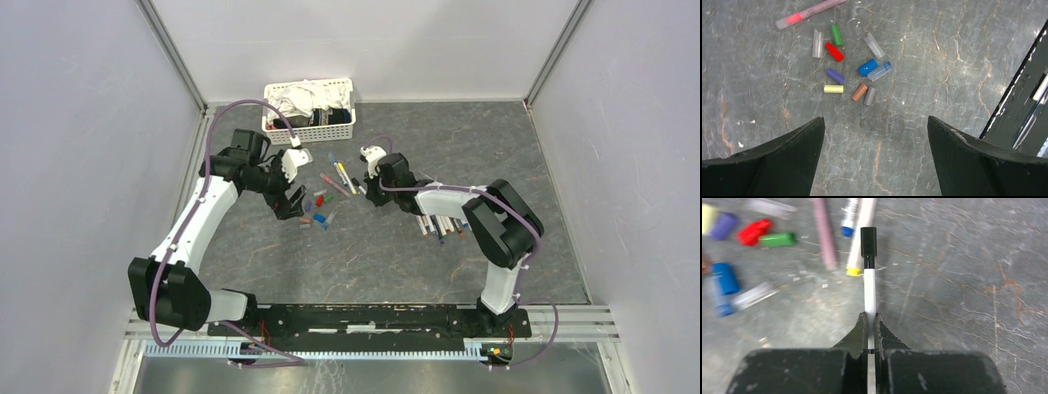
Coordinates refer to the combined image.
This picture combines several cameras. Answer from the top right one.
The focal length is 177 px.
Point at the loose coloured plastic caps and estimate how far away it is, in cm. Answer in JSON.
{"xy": [866, 68], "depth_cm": 28.1}
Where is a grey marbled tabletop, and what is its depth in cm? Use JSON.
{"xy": [931, 61], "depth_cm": 30.0}
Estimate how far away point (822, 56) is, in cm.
28.7
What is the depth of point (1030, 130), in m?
0.327
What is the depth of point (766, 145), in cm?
9.0
